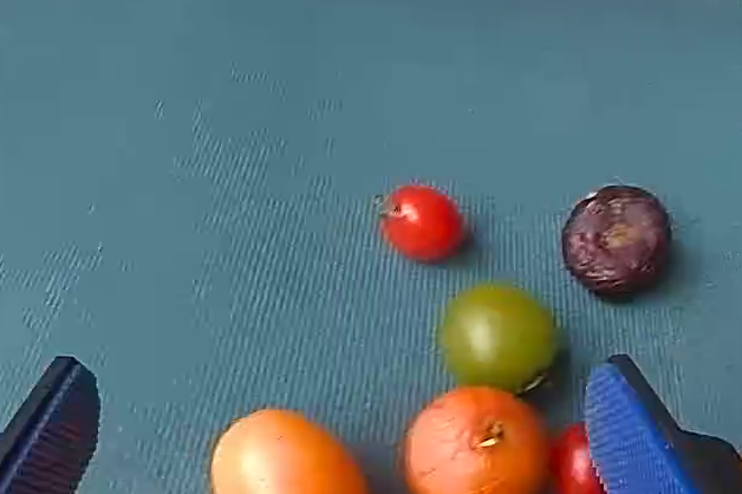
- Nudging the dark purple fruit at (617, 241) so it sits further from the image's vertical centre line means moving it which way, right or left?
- Right.
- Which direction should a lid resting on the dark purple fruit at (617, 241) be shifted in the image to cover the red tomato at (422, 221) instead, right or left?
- Left.
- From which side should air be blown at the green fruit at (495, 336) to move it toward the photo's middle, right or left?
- Right.
